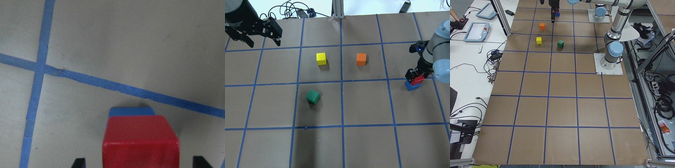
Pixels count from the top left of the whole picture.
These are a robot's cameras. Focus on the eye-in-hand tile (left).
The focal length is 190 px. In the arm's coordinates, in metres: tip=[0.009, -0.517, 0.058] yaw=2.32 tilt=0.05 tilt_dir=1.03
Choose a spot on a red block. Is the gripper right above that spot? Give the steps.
Red block: at (141, 153)
Where the gripper would land: (138, 162)
Offset right in the image ≈ -0.001 m
Offset up in the image ≈ 0.025 m
Image right, in the arm's axes = (cos(yaw), sin(yaw)) = (cos(2.32), sin(2.32)) = (-0.681, 0.732)
Image up, in the arm's axes = (-sin(yaw), cos(yaw)) = (-0.732, -0.681)
Move = offset right · image right + offset up · image up = -0.001 · (-0.681, 0.732) + 0.025 · (-0.732, -0.681) = (-0.018, -0.018) m
Goal = tip + move = (0.009, -0.517) + (-0.018, -0.018) = (-0.009, -0.535) m
Distance to move = √((-0.018)² + (-0.018)²) = 0.025 m
Lined up (within 0.02 m)? 0.025 ≥ 0.02, so no
